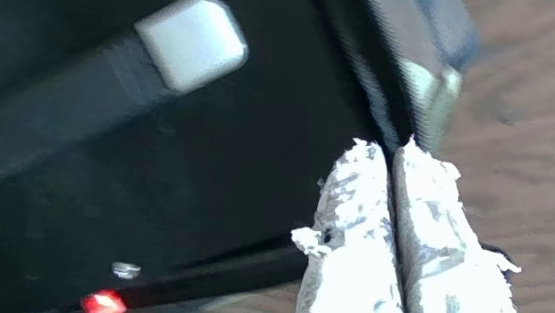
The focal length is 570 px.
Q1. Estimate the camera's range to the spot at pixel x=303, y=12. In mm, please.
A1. Around 206 millimetres.

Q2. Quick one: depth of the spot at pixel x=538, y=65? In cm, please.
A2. Around 31.8 centimetres.

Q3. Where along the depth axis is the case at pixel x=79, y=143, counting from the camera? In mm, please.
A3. Around 248 millimetres.

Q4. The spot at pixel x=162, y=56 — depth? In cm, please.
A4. Around 22.0 centimetres.

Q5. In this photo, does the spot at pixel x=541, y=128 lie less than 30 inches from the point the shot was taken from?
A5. Yep.

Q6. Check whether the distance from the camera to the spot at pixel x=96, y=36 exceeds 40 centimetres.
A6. Nope.

